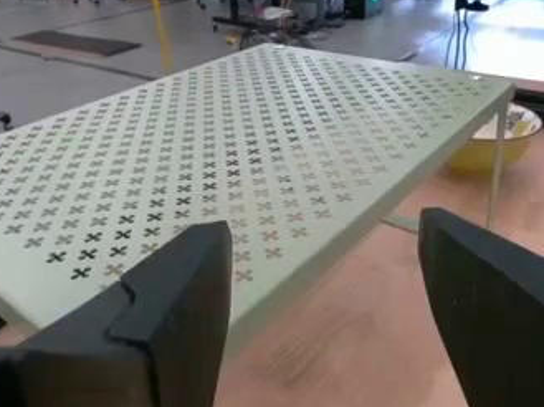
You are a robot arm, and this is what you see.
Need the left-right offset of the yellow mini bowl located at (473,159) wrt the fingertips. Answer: right 7.0 in
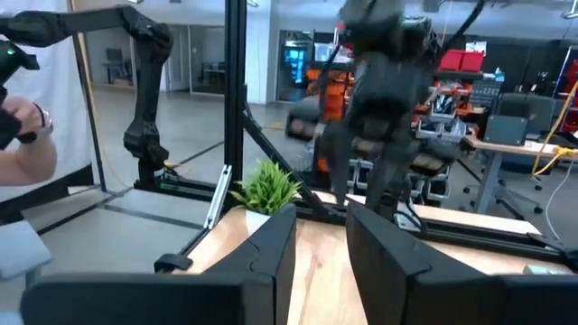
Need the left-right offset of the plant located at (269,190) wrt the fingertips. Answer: left 2.0 in
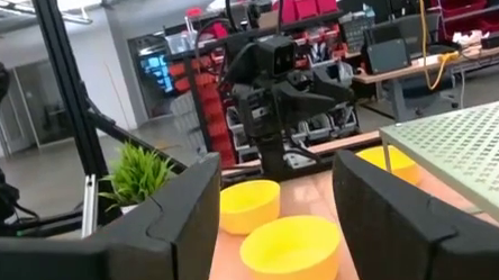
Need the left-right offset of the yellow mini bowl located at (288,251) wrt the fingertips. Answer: right 2.0 in
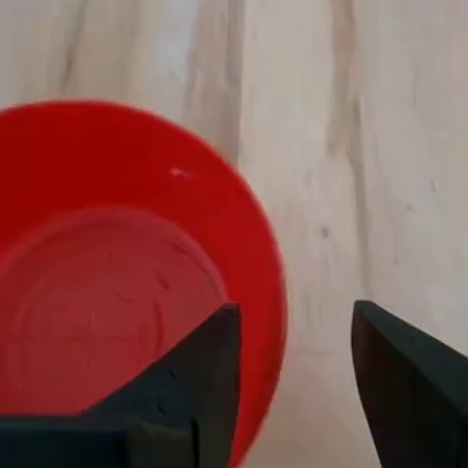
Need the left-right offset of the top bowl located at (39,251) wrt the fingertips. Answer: left 3.3 in
